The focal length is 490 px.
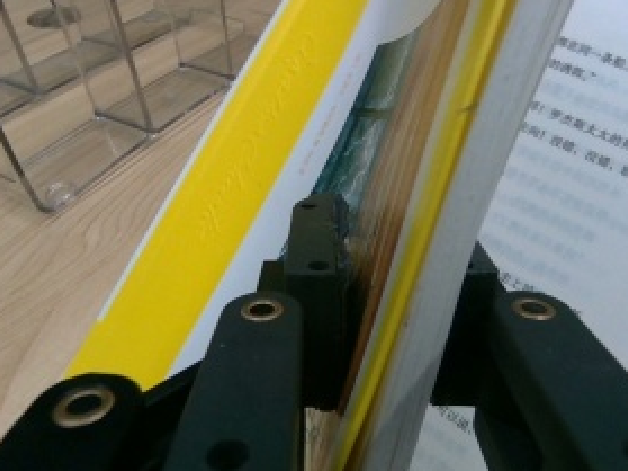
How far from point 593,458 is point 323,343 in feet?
0.141

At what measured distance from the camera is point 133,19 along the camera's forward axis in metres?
0.429

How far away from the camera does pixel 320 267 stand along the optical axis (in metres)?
0.085

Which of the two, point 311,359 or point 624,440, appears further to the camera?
point 311,359

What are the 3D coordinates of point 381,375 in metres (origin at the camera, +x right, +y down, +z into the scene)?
(0.010, 0.021, 0.071)

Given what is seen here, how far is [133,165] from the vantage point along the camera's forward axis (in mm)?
284

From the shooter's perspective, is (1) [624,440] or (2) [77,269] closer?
(1) [624,440]

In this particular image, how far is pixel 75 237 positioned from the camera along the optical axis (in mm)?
242

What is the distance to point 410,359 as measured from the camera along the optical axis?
0.230 ft

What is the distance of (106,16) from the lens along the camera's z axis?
265mm

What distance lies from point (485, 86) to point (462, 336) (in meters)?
0.039

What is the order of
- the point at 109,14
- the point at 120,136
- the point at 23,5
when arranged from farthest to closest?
1. the point at 23,5
2. the point at 120,136
3. the point at 109,14

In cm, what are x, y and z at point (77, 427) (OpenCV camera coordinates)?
(-2.8, 2.2, 5.7)

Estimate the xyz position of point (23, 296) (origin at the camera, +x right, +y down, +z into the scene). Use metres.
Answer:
(-0.126, 0.027, 0.216)

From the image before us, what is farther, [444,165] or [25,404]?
[25,404]

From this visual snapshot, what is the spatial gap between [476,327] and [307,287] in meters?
0.028

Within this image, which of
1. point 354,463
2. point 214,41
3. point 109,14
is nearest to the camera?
point 354,463

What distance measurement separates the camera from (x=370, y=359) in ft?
0.237

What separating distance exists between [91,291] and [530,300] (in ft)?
0.639

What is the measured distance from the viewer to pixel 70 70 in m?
0.359

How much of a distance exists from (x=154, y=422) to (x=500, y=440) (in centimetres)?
5.0

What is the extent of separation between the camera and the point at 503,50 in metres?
0.061

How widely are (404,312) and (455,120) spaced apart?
1.07 inches
